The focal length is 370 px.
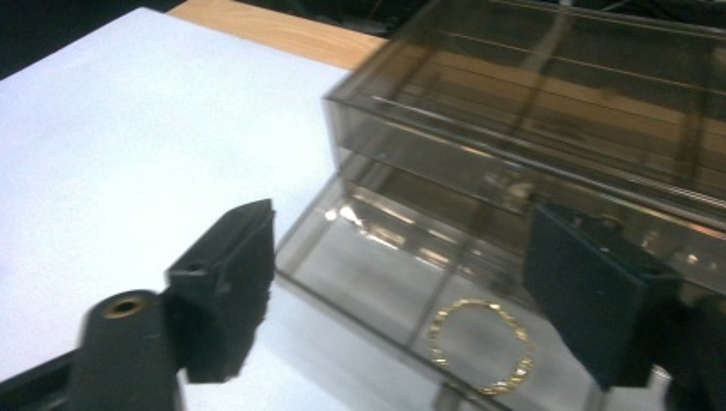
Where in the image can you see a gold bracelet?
(482, 343)

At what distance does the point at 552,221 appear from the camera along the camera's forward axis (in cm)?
8.6

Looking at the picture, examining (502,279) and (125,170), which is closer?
(502,279)

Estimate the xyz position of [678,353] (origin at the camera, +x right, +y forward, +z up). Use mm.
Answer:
(53, 61, -25)

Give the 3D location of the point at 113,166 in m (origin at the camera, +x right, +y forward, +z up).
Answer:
(-0.212, 0.316, 0.033)

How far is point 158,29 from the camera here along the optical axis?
18.38 inches

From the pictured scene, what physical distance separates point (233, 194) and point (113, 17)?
427 millimetres

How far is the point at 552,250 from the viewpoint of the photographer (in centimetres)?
8.6

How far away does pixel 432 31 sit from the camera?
237 millimetres

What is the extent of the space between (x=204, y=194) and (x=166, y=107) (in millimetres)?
135

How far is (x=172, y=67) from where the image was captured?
0.408m

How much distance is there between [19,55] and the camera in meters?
0.476

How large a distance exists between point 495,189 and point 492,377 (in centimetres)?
10.0

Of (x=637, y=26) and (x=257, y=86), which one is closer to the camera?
(x=637, y=26)

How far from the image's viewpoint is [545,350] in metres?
0.195

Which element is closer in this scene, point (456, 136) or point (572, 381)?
point (456, 136)

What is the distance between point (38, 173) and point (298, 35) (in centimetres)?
30.2

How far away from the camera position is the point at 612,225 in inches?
5.41
